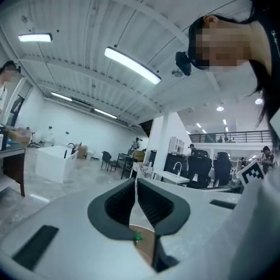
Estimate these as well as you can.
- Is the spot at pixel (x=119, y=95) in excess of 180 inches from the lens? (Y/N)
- N
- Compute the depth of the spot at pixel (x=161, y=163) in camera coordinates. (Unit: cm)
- 220.3 centimeters
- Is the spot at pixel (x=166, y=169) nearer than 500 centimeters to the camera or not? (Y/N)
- Y
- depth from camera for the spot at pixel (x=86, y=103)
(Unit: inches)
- 134.4 inches
